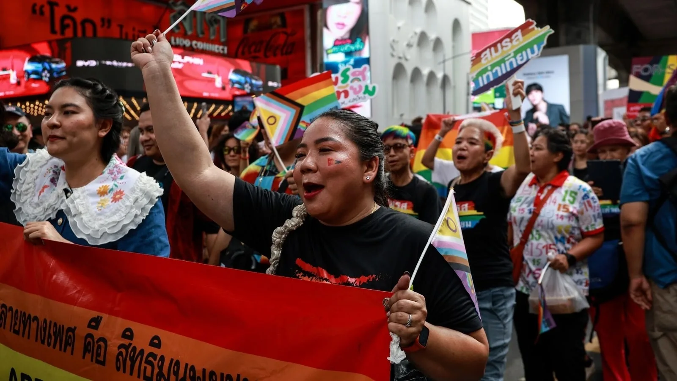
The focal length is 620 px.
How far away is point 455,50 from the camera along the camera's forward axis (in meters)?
39.6

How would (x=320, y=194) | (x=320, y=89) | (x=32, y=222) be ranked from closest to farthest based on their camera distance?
1. (x=320, y=194)
2. (x=32, y=222)
3. (x=320, y=89)

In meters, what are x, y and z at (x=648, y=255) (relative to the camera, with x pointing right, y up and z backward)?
(1.86, -0.39, -3.69)

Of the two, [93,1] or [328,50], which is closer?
[93,1]

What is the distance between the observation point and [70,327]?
236 centimetres

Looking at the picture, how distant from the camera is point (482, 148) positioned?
14.2 feet

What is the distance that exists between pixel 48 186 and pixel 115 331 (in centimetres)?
94

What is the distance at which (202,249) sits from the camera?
4.31 m

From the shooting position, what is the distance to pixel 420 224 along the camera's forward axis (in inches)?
79.6

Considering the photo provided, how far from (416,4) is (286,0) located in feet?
36.3

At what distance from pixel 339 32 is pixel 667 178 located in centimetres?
2341

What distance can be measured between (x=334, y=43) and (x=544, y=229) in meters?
22.4

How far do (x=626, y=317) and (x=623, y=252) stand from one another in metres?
0.54

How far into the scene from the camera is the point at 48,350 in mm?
2412

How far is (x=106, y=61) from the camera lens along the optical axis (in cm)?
1622

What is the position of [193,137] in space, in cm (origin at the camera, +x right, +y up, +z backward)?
(-50, 18, -214)

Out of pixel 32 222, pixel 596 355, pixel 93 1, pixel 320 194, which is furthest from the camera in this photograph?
pixel 93 1

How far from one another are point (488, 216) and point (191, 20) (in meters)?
18.3

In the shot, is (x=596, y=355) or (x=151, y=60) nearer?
(x=151, y=60)

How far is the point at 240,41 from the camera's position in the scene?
26234mm

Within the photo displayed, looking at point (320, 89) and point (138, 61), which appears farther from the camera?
point (320, 89)

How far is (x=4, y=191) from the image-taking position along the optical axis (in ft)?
10.3

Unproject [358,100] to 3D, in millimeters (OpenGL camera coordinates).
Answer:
(242, 1084, -7422)
